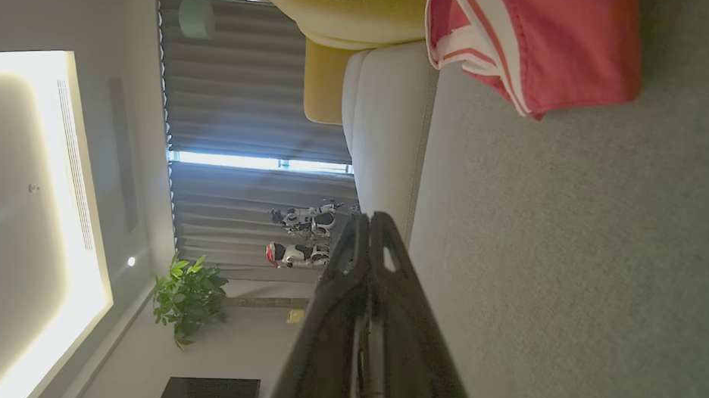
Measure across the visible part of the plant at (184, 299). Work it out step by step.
Physical span ≈ 73.6 cm
Edge pixels: (156, 320), (218, 275)
Span in pixels = √((218 − 156)² + (320 − 275)²) = 77 px
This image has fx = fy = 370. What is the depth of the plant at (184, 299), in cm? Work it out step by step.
Depth = focal length × physical span ÷ span in pixels = 370 × 73.6 ÷ 77 = 353.7 cm
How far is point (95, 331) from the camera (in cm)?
324.3
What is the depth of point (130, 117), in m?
3.629
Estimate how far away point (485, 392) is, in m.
0.244
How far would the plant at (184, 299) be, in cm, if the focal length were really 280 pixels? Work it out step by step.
Depth = focal length × physical span ÷ span in pixels = 280 × 73.6 ÷ 77 = 267.6 cm
